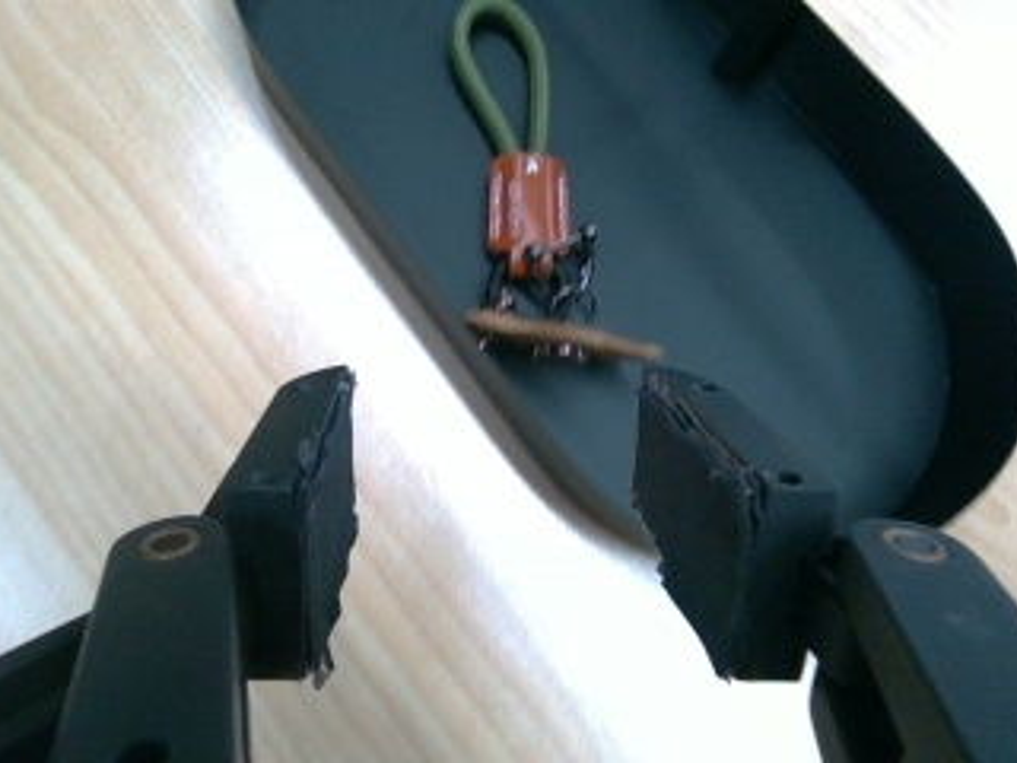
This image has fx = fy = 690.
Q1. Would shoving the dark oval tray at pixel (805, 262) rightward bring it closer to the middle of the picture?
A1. No

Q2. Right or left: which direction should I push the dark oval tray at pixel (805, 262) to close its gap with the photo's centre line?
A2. Left

